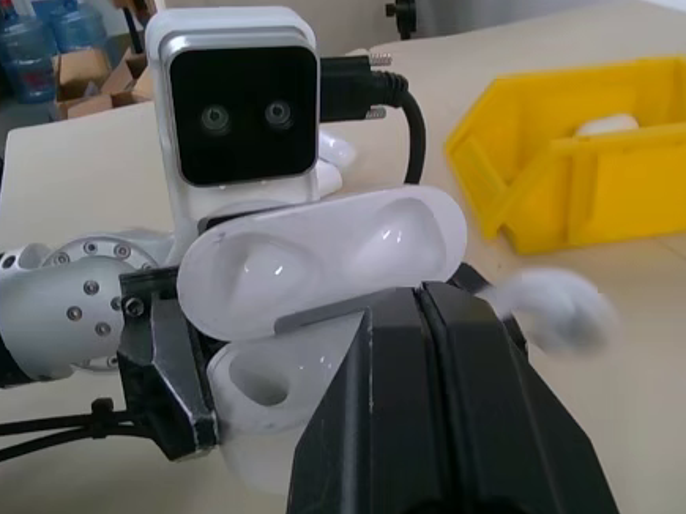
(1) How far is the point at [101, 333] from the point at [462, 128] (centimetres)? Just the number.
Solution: 30.0
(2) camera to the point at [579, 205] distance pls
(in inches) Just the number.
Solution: 14.5
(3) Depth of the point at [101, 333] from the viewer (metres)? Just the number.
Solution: 0.244
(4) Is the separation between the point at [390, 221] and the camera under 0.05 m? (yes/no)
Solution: No.
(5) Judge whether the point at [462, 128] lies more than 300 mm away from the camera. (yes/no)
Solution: Yes.
